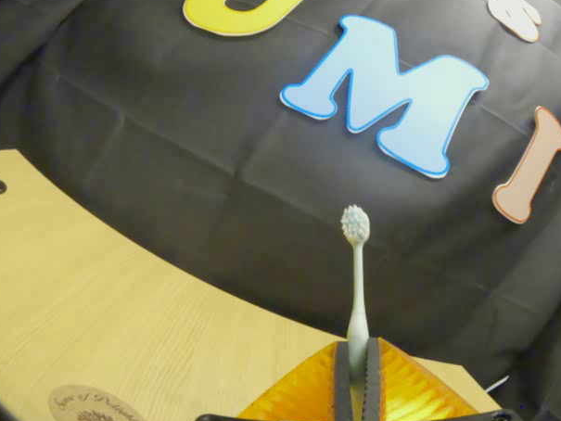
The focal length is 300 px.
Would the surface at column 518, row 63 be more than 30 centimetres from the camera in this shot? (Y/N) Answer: Y
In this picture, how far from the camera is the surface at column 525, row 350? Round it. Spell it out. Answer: Sixty-three centimetres
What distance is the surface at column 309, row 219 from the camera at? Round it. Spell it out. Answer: Sixty-six centimetres
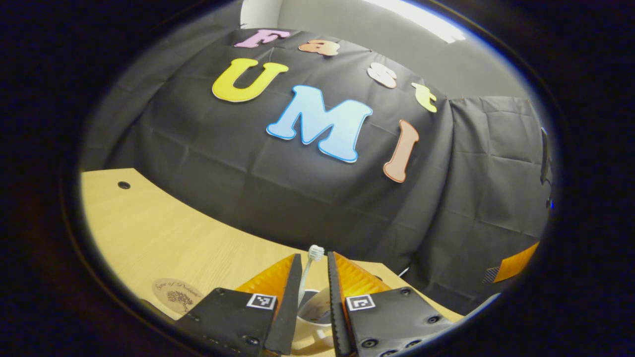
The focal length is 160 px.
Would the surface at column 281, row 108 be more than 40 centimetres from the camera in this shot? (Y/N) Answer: Y
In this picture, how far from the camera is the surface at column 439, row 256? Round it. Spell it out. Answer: Fifty-seven centimetres
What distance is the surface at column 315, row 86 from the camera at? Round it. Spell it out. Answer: Sixty-six centimetres
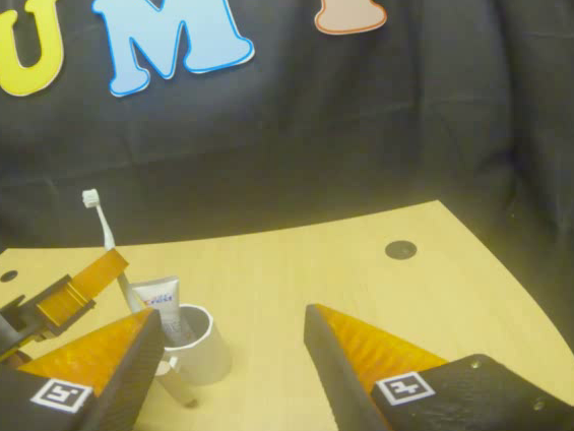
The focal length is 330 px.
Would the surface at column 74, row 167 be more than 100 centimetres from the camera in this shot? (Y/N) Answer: N
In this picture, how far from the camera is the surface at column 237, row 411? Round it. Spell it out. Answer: Twenty-nine centimetres
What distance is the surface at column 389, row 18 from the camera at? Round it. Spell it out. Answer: Fifty-three centimetres
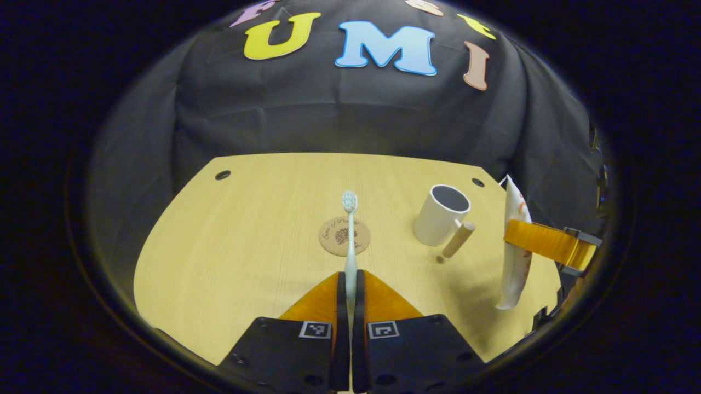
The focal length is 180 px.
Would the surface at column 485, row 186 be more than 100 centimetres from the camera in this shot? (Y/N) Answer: N
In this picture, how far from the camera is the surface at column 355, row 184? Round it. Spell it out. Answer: Forty-nine centimetres
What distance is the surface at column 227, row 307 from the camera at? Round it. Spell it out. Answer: Nineteen centimetres
